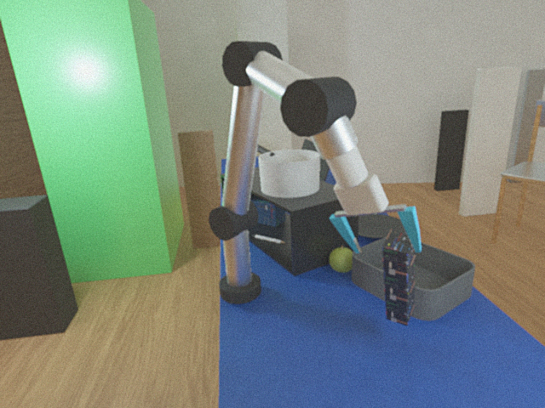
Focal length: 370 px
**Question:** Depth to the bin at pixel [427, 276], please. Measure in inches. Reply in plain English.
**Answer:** The bin at pixel [427, 276] is at a depth of 35.9 inches.

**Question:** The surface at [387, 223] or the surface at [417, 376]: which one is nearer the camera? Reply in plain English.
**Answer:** Of the two, the surface at [387, 223] and the surface at [417, 376], the one nearest the camera is the surface at [417, 376].

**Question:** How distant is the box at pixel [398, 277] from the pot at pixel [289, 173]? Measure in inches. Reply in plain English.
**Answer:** A straight line from the pot at pixel [289, 173] to the box at pixel [398, 277] would be 17.4 inches long.

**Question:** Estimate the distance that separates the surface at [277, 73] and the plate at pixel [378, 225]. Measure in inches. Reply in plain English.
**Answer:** The plate at pixel [378, 225] lies at a distance from the surface at [277, 73] of about 30.8 inches.

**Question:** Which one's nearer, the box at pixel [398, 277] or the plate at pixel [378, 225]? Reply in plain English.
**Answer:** Measured from the camera, the closer of the box at pixel [398, 277] and the plate at pixel [378, 225] is the box.

